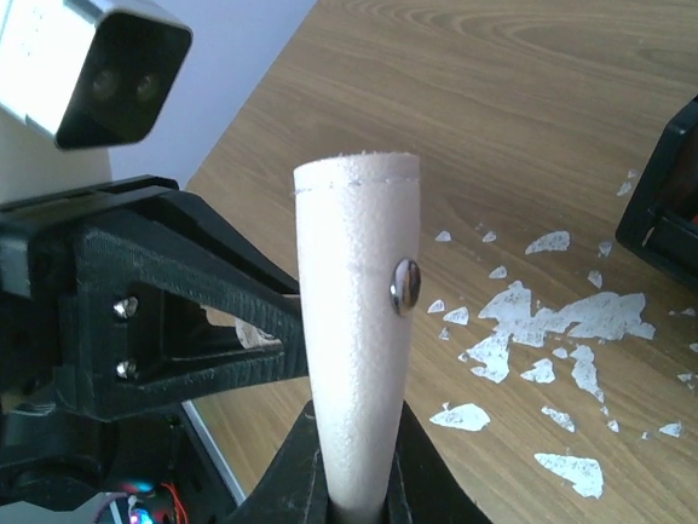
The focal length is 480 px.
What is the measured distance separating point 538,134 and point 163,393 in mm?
289

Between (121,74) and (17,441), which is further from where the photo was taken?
(17,441)

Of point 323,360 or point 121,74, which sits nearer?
point 323,360

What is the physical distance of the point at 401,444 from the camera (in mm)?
71

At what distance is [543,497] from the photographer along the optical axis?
242mm

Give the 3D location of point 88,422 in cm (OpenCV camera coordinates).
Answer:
(-17.6, 10.9, 32.0)

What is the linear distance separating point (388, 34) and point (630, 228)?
1.060 ft

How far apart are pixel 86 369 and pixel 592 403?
0.235 metres

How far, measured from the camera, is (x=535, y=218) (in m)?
0.303

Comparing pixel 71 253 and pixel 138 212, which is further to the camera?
pixel 138 212

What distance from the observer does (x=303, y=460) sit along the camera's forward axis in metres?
0.068

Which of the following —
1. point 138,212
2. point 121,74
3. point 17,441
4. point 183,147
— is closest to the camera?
point 121,74

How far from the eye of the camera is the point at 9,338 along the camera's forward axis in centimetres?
13.2

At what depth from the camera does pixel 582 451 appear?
0.788 feet

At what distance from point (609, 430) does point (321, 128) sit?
1.158 ft

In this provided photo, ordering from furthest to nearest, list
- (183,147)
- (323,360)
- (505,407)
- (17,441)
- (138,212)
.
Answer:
(183,147) → (17,441) → (505,407) → (138,212) → (323,360)

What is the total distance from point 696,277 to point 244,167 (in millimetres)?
423

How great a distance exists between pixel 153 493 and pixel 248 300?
33.7 cm

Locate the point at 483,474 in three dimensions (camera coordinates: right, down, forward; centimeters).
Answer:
(7.5, 12.0, 26.4)

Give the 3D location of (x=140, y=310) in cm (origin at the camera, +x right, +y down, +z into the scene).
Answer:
(-6.4, 1.5, 14.5)

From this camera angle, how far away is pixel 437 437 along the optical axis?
0.939ft

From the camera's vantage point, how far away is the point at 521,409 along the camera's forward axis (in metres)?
0.265

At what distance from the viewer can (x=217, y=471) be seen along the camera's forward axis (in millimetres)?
376
